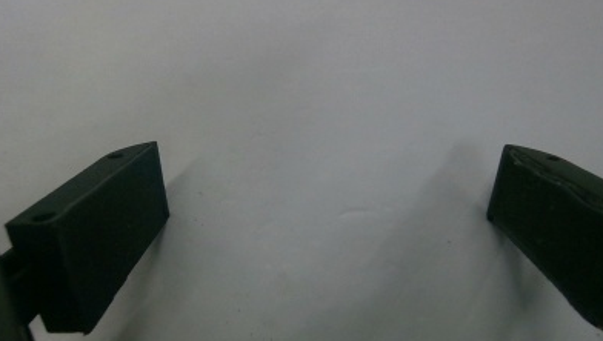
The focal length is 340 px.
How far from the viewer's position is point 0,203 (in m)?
0.097

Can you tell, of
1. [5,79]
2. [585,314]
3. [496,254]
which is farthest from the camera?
[5,79]

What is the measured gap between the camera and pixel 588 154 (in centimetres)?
10.7

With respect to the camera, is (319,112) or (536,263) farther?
(319,112)

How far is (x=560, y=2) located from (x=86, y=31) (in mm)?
187

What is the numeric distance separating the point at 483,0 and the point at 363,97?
0.235 ft

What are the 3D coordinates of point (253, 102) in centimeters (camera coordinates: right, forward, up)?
(-1.6, 11.2, 2.3)

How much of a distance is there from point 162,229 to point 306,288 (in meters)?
0.044

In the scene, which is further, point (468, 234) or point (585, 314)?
point (468, 234)

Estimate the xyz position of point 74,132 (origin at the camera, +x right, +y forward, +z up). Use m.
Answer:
(-0.072, 0.107, 0.012)

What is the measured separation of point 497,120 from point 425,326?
0.072 m

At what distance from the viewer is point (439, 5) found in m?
0.132

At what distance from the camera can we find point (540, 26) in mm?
128

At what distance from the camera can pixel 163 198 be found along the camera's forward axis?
0.090 metres

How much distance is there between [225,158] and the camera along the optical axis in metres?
0.104

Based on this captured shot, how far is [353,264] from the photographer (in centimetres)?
9.2

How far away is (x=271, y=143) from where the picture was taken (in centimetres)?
10.6

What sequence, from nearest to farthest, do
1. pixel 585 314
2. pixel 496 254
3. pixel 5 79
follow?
1. pixel 585 314
2. pixel 496 254
3. pixel 5 79

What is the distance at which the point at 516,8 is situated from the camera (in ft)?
0.431

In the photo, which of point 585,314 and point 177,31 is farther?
point 177,31

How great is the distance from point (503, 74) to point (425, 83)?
30mm

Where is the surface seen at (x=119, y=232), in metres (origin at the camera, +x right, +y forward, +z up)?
(-0.038, 0.069, -0.013)

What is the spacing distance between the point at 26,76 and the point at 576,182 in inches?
6.32
